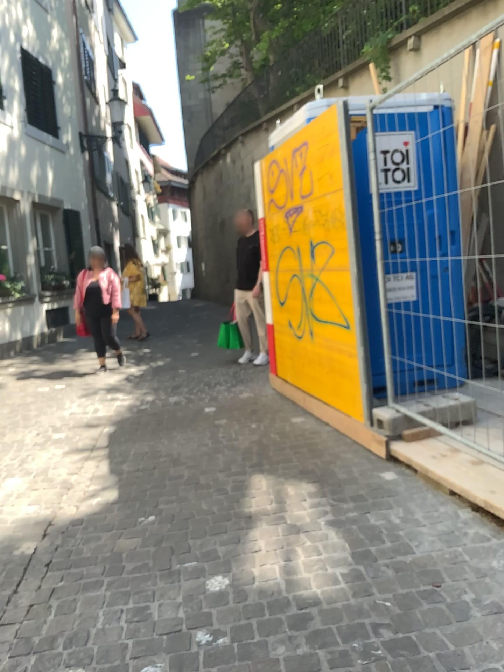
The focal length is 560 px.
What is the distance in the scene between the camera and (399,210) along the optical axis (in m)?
4.27

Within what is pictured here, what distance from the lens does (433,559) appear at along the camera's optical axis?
2271mm

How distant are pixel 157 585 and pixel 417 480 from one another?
4.87 ft

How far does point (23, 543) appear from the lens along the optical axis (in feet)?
9.07

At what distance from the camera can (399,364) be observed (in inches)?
174

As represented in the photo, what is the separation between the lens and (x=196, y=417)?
15.3 feet

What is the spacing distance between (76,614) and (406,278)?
10.7 feet

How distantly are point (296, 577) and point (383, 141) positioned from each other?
3.22 metres

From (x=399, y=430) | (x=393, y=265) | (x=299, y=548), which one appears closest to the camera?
(x=299, y=548)

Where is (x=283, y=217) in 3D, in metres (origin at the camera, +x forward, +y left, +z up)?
(4.62, -0.25, 0.96)

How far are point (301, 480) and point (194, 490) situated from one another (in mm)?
618

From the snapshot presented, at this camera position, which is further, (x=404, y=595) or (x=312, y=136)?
(x=312, y=136)

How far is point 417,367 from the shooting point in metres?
4.45

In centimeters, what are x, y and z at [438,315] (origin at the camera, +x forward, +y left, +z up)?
(441, -146, 15)

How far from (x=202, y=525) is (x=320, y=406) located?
69.5 inches

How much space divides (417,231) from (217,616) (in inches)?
127

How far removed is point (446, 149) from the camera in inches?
168

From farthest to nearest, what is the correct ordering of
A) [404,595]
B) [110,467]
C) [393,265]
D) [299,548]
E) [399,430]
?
[393,265]
[110,467]
[399,430]
[299,548]
[404,595]

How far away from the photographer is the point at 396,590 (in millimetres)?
2094

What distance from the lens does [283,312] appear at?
4.91 metres

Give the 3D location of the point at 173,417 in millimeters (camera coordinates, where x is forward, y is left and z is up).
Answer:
(4734, 673, -703)

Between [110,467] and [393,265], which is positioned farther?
[393,265]

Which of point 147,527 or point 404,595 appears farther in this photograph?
point 147,527
